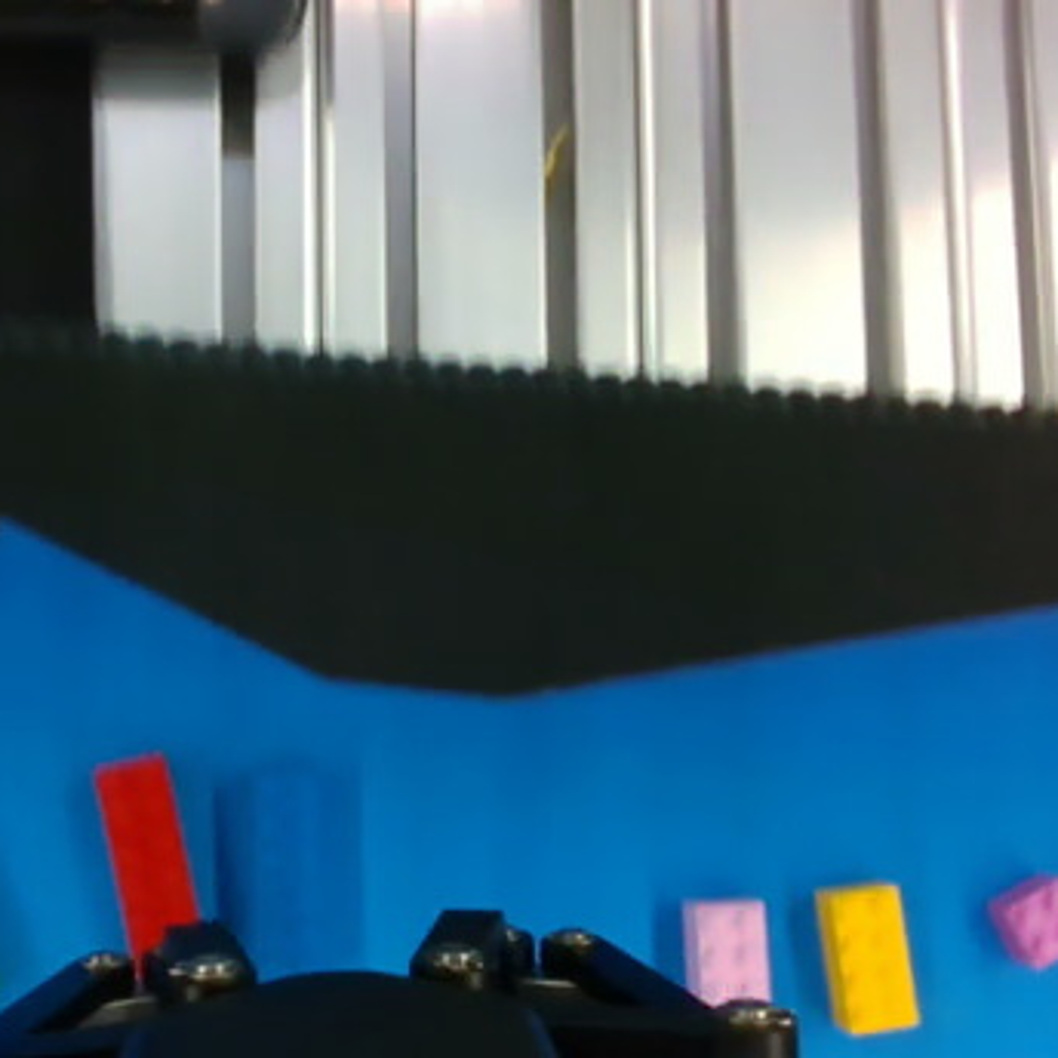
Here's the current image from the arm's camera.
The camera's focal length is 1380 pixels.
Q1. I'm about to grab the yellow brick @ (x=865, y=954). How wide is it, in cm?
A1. 2.0 cm.

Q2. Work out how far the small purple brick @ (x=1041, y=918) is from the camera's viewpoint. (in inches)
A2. 12.9 in.

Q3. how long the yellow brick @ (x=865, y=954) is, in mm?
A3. 33 mm.

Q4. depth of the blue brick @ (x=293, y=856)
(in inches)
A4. 12.8 in.

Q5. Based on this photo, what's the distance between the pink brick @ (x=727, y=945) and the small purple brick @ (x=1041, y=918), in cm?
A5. 7.6 cm.

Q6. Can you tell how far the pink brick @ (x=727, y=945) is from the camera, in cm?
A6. 32.2 cm.

